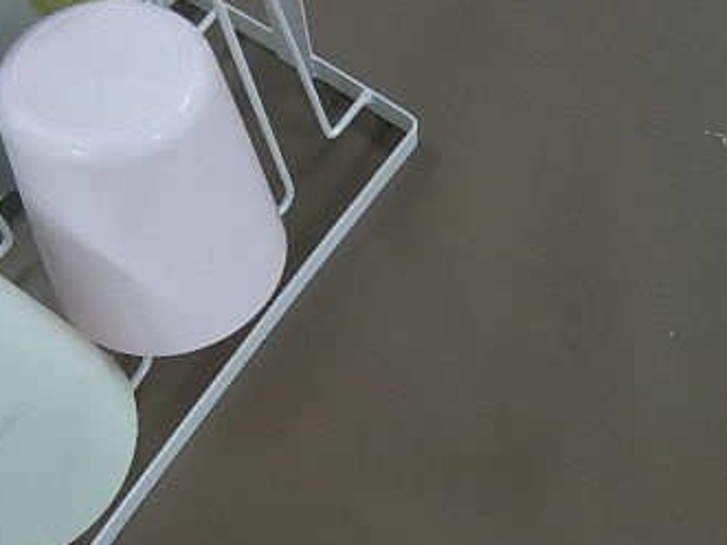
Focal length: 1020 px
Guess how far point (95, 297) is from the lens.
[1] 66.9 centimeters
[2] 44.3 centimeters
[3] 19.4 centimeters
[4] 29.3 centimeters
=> [4]
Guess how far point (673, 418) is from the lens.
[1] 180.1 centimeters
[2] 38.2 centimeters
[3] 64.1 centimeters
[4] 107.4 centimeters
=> [2]
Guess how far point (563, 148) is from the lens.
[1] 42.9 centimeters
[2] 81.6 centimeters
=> [1]
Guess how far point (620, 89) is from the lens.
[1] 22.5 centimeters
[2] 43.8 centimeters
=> [2]
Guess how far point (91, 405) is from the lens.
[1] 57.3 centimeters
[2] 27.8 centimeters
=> [2]
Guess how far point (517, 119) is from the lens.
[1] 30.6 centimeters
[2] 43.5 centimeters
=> [2]
